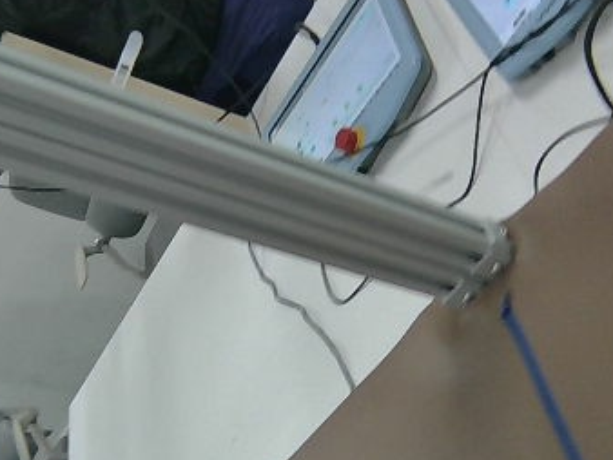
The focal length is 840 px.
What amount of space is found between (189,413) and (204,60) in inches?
24.91

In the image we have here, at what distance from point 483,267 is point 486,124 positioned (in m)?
0.280

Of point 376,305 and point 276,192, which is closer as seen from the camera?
point 276,192

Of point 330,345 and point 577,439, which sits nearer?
point 577,439

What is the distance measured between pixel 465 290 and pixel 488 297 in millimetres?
18

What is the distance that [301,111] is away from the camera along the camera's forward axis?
3.784ft

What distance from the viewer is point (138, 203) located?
51.8 centimetres

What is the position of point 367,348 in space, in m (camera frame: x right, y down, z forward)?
(0.068, 0.133, 0.934)

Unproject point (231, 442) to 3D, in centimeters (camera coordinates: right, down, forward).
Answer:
(-10.4, 29.5, 113.8)

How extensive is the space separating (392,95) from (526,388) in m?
0.471

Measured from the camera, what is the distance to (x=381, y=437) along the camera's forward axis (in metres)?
0.700

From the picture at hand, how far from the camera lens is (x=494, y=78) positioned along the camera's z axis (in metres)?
0.869

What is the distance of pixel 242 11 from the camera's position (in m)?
1.512

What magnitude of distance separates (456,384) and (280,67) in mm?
770

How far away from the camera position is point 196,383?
4.193 feet

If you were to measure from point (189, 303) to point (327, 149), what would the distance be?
0.445 metres

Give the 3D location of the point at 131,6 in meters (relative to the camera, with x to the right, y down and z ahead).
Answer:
(-0.299, -0.380, 1.456)

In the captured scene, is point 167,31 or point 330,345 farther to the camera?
point 167,31

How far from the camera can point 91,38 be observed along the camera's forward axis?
145.9 centimetres

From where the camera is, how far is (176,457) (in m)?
1.270

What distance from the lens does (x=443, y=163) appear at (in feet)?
2.964

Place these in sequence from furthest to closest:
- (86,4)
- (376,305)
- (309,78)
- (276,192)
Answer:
(86,4), (309,78), (376,305), (276,192)

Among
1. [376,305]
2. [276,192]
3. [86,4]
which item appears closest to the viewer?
[276,192]
